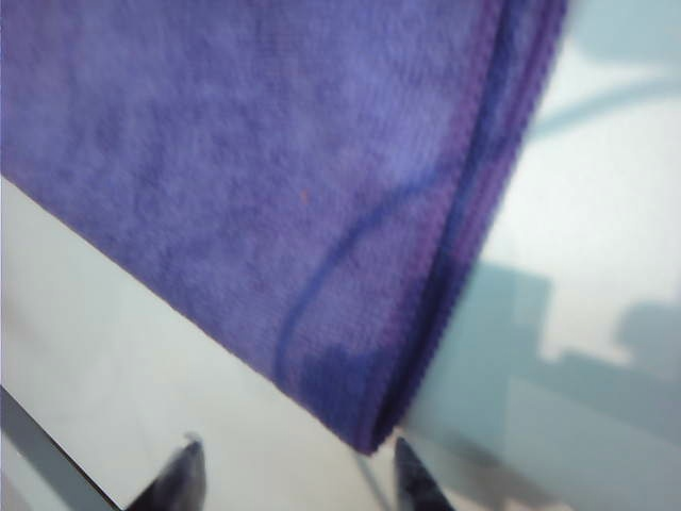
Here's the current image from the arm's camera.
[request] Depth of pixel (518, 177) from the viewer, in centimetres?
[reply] ~10.4cm
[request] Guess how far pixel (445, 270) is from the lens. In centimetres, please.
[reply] ~11.7cm
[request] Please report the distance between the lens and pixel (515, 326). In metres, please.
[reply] ~0.112m
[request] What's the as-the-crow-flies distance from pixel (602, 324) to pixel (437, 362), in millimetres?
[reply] ~41mm
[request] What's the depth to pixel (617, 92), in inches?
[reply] ~3.5in
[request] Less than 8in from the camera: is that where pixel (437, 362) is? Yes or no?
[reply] yes
